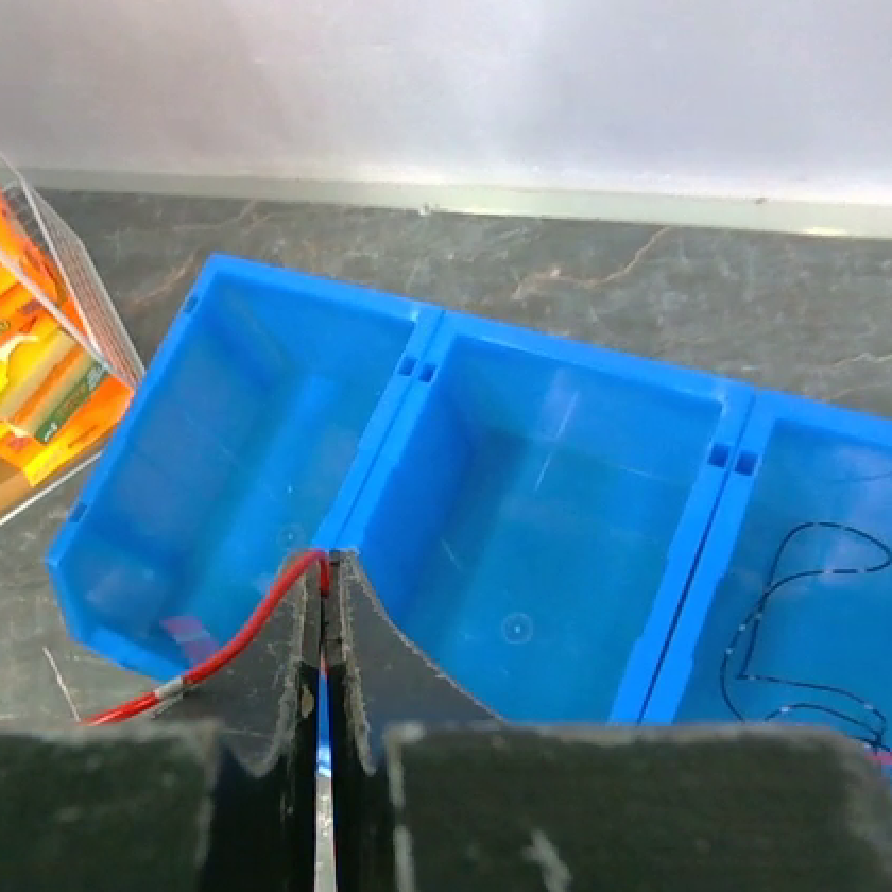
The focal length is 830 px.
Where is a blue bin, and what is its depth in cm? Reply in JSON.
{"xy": [534, 512], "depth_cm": 48.5}
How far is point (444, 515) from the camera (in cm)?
49.3
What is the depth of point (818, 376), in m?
0.469
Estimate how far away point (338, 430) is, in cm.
54.5
